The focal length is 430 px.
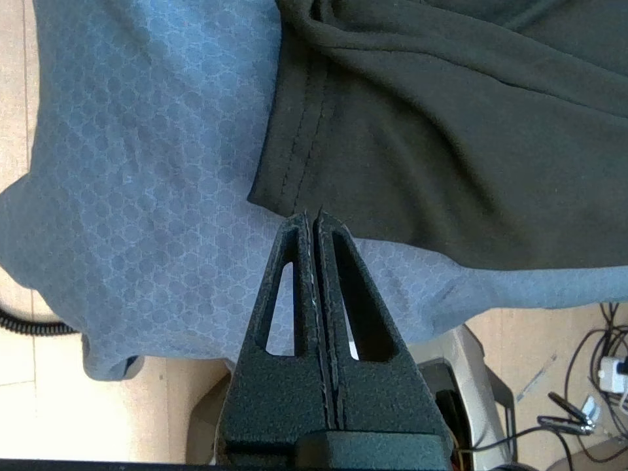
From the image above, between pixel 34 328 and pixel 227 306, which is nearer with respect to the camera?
pixel 227 306

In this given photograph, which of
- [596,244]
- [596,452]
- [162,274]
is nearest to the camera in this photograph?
[162,274]

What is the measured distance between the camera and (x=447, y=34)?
0.584ft

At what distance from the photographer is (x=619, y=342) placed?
124.4 centimetres

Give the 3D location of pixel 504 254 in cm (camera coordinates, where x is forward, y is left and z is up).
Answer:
(21.3, -9.0, -0.9)

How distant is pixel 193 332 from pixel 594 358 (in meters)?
1.332

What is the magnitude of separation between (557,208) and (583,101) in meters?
0.052

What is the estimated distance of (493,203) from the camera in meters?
0.191

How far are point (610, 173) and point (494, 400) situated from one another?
583 millimetres

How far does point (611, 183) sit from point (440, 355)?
476 mm

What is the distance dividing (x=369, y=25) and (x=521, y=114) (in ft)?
0.251

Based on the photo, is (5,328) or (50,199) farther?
(5,328)

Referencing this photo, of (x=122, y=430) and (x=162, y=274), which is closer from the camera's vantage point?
(x=162, y=274)

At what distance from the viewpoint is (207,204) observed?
175mm

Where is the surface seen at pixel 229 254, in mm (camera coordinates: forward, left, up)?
(181, 37, -8)

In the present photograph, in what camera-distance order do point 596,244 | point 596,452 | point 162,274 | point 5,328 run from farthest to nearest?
point 596,452
point 5,328
point 596,244
point 162,274

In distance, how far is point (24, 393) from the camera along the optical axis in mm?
596

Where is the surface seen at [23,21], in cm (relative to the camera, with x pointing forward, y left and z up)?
(59.4, 42.9, 31.7)

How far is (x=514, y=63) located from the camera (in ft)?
0.631

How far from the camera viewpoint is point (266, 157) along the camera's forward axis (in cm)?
16.3

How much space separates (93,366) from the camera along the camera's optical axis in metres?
0.208

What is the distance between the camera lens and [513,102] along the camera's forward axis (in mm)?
190

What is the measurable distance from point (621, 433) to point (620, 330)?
0.960 ft
